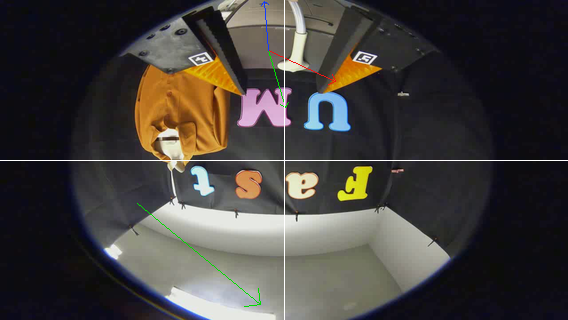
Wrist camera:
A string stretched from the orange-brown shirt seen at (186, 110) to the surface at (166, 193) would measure 1.125 meters.
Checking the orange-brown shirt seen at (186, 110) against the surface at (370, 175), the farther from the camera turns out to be the surface at (370, 175).
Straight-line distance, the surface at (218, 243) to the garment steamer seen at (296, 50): 2.072 meters.
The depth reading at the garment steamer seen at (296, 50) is 0.334 meters.
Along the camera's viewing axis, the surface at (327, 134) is 0.957 meters out.
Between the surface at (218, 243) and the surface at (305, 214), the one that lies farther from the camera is the surface at (218, 243).
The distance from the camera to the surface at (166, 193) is 0.989 meters.
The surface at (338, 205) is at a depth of 1.103 meters.
